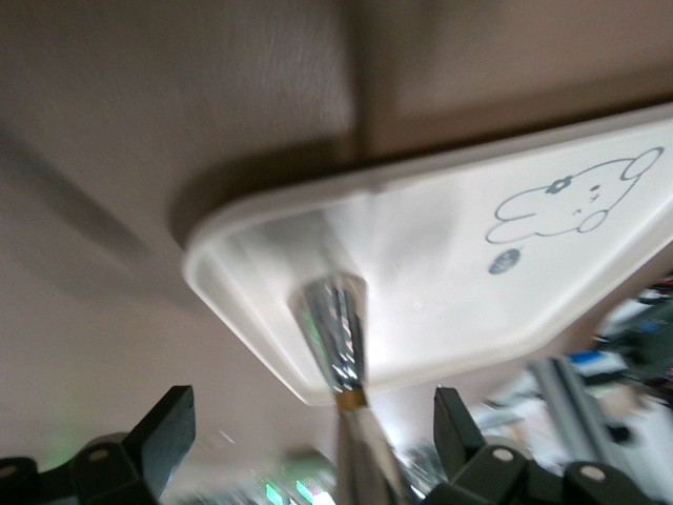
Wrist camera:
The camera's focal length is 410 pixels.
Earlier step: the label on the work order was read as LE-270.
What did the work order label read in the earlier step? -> The work order label read LE-270.
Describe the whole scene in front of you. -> A white tray with rounded corners and a cartoon character drawn on it sits on a brown surface. A shiny metal object with a golden-brown band stands in front of it, between two black gripper fingers. Blurry clutter is visible at the right edge.
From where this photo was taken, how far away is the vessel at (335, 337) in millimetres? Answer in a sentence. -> The image puts the vessel at (335, 337) at a depth of 181 mm.
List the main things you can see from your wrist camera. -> White tray, shiny metal object, black gripper fingers, brown surface
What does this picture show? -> It shows a close-up view of a shiny metal object between black gripper fingers, with a white cartoon-decorated tray on a brown surface behind it.
